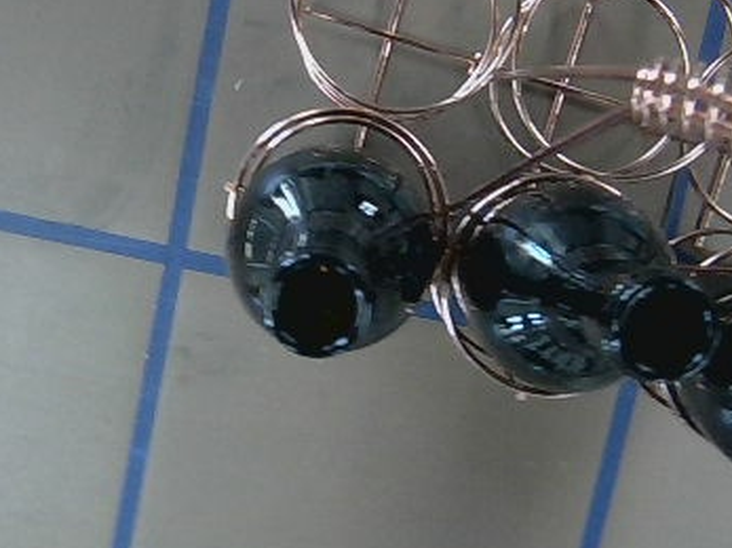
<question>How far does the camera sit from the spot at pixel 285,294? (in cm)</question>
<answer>23.8 cm</answer>
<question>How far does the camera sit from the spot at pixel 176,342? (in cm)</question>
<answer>49.5 cm</answer>
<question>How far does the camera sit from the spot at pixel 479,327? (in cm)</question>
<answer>35.0 cm</answer>
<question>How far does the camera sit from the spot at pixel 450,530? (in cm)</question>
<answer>50.7 cm</answer>
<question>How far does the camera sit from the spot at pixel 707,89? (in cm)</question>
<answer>18.1 cm</answer>
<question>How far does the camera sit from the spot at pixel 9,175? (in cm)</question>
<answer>48.6 cm</answer>
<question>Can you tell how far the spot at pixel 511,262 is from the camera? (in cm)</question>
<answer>33.0 cm</answer>
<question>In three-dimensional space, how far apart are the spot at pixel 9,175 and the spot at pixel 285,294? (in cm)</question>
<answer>30.0 cm</answer>
